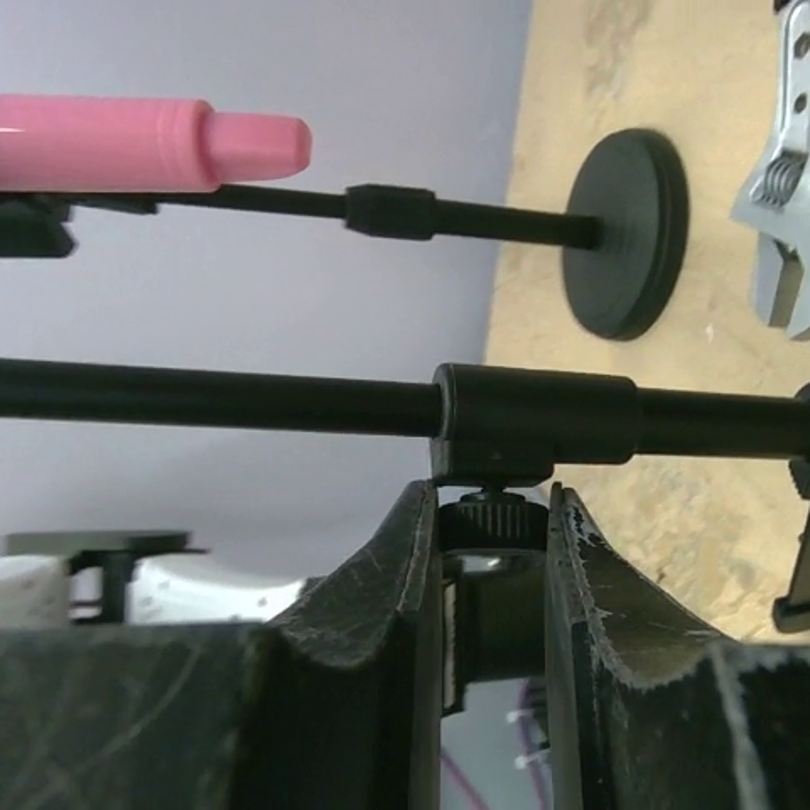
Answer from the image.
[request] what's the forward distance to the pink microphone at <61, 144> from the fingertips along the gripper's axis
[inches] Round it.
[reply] 6 inches.
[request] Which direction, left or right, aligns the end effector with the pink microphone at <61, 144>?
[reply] Left.
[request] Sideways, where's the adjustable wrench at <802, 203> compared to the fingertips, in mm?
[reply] Right: 106 millimeters.
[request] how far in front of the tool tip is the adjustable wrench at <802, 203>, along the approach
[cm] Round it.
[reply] 14 centimeters.
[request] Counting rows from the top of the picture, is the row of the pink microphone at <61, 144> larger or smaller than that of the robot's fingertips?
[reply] Smaller.
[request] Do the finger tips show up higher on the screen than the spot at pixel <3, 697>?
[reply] Yes.
